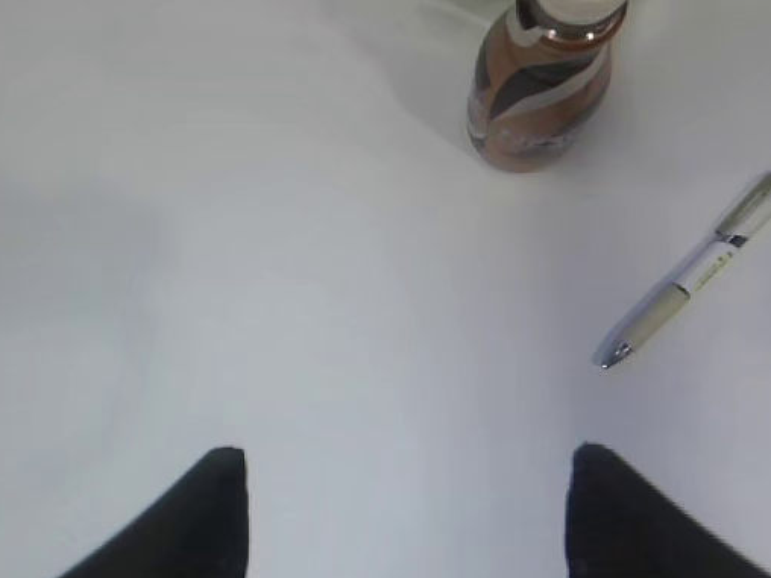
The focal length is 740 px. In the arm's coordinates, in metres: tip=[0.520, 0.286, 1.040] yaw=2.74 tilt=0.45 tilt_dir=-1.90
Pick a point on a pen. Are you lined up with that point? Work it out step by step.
Pen: at (752, 213)
Spot straight below the gripper: (418, 407)
Offset right in the picture ≈ 0.167 m
Offset up in the picture ≈ 0.099 m
Picture right, in the arm's axes = (cos(yaw), sin(yaw)) = (cos(2.74), sin(2.74)) = (-0.920, 0.391)
Picture up, in the arm's axes = (-sin(yaw), cos(yaw)) = (-0.391, -0.920)
Move = offset right × picture right + offset up × picture up = 0.167 × (-0.920, 0.391) + 0.099 × (-0.391, -0.920) = (-0.192, -0.026) m
Target = tip + move = (0.520, 0.286) + (-0.192, -0.026) = (0.328, 0.260) m
Length of the move = √((-0.192)² + (-0.026)²) = 0.194 m
Lined up (within 0.02 m)? 0.194 ≥ 0.02, so no
